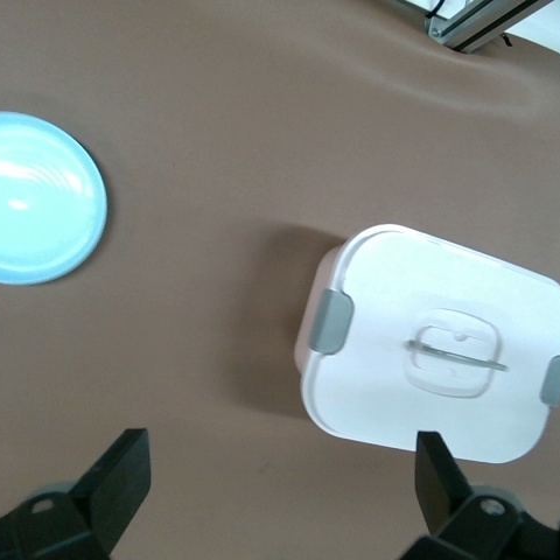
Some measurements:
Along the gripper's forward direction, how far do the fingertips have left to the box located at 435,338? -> ~33.9 cm
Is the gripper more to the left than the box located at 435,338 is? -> Yes
